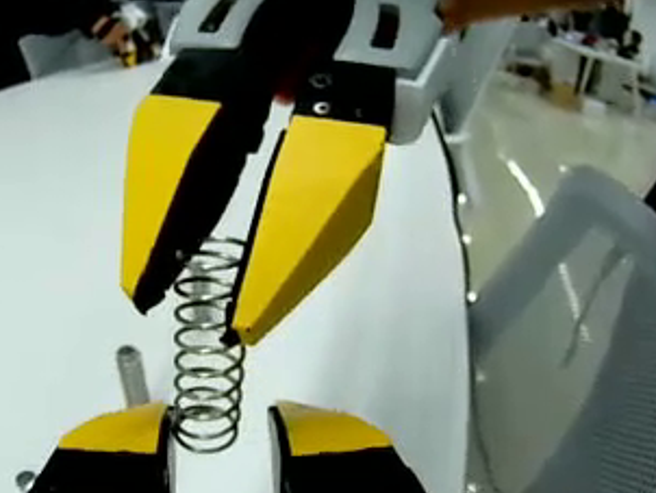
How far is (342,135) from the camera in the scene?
0.09 meters

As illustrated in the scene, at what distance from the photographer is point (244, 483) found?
24.5 cm

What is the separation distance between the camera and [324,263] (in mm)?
92

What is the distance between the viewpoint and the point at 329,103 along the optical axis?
0.326 ft

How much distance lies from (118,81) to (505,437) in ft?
4.04

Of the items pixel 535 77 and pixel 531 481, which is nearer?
pixel 531 481

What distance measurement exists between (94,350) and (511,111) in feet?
13.47

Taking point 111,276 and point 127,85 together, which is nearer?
point 111,276

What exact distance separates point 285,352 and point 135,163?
269mm

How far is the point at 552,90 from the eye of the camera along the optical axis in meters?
4.22

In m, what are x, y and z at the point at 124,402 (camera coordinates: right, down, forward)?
(-0.130, 0.110, 0.277)

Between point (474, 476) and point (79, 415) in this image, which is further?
point (474, 476)

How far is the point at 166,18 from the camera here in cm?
226.3

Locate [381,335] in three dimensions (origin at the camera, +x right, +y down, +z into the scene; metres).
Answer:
(0.045, 0.072, 0.370)

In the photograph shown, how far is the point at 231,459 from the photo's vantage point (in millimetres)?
258

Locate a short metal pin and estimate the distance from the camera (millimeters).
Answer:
(131, 370), 247 millimeters

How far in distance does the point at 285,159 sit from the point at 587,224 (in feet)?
1.00

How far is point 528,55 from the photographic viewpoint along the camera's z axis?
14.235ft

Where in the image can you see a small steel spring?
(205, 348)
